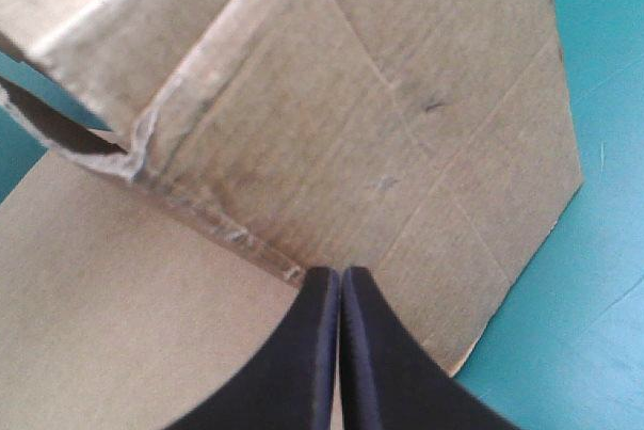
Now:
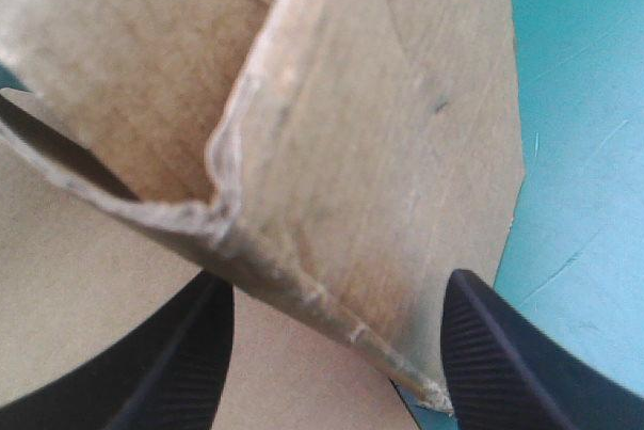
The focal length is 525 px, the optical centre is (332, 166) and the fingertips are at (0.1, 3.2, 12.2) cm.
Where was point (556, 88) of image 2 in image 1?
[618, 95]
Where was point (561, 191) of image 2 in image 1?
[632, 203]
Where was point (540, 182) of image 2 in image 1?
[605, 192]
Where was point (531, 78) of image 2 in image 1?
[590, 87]
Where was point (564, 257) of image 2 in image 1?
[640, 271]
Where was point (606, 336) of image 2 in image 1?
out of view
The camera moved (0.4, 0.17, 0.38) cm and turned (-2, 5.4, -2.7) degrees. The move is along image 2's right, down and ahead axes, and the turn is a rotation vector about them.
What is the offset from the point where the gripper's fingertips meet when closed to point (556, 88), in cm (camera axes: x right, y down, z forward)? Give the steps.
Same point in image 1: (618, 95)
Lens distortion: small
Corrected for the turn = (618, 95) rotated by (2, -5.4, 2.7) degrees = (561, 92)
Shift in x = 561 - 556 = 5 px, too small to triangulate
Depth ~ 24.5 cm
Right of the camera ~ 10.3 cm
Down from the camera ~ -3.6 cm
Offset = (right, down, depth) - fingertips = (10.3, -3.6, 24.5) - (0.1, 3.2, 12.2) = (10.2, -6.8, 12.3) cm
Would the fingertips close on that exact spot? no
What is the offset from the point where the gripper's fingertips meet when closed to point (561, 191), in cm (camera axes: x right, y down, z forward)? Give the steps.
Same point in image 1: (632, 203)
Lens distortion: small
Corrected for the turn = (632, 203) rotated by (2, -5.4, 2.7) degrees = (567, 196)
Shift in x = 567 - 561 = 6 px, too small to triangulate
Depth ~ 22.3 cm
Right of the camera = (x - centre x) * depth / focal length = (561 - 332) * 22.3 / 525 = 9.7 cm
Down from the camera = (y - centre y) * depth / focal length = (191 - 166) * 22.3 / 525 = 1.1 cm
Offset = (right, down, depth) - fingertips = (9.7, 1.1, 22.3) - (0.1, 3.2, 12.2) = (9.6, -2.1, 10.1) cm
Would the fingertips close on that exact spot? no
